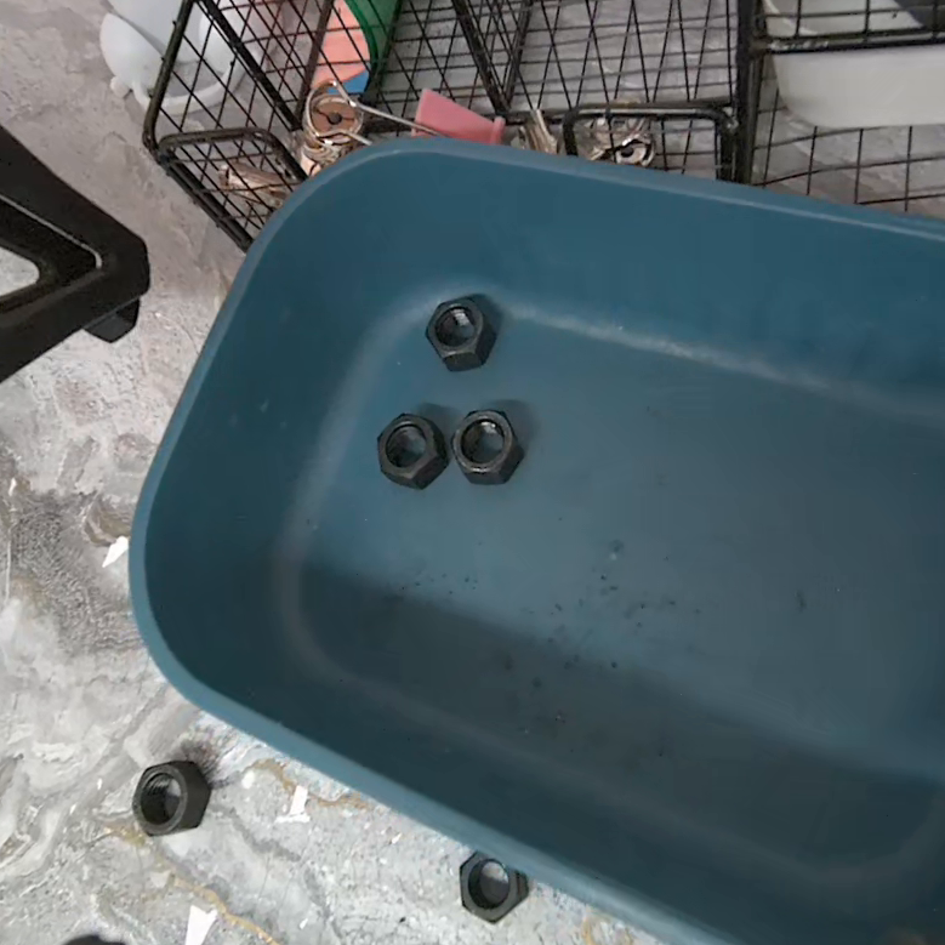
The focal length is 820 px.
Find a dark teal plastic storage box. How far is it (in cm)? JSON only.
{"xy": [778, 618], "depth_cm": 24.3}
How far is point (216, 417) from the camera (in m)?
0.25
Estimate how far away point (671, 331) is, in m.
0.28
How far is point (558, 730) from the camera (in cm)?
24.9
